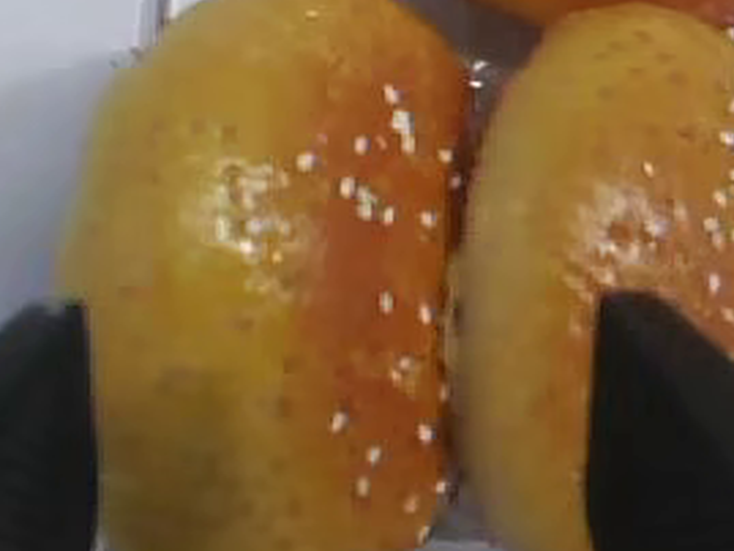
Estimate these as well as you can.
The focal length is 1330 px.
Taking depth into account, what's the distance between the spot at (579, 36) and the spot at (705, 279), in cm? 3.9cm.
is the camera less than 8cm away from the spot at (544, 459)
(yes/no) No.
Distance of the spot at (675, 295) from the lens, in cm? 17.9cm.
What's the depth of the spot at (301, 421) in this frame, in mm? 162mm.
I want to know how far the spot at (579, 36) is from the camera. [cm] 19.0cm.
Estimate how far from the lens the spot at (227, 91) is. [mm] 159mm.
